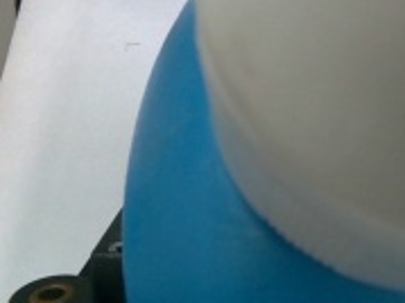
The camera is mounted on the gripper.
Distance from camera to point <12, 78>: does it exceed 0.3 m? No.
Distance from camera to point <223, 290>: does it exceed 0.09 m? No.
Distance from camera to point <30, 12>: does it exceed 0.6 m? No.
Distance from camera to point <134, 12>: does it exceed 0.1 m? Yes.
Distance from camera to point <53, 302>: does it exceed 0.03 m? Yes.
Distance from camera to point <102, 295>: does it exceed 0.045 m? Yes.
